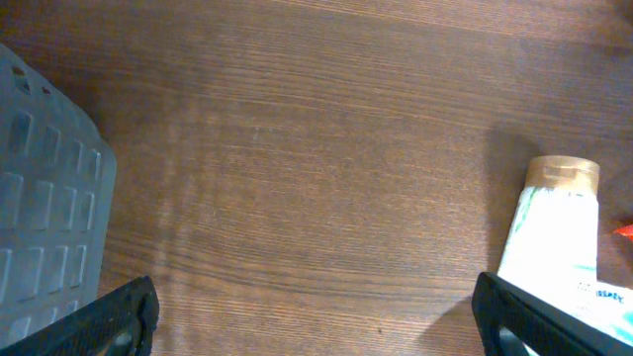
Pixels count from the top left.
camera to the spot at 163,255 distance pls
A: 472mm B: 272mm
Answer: B
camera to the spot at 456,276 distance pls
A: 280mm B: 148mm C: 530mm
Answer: A
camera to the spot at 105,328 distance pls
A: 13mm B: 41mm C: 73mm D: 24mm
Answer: C
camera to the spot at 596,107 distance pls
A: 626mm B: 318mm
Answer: B
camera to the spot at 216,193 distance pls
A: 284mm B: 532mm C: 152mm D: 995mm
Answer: A
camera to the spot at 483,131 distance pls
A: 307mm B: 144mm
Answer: A
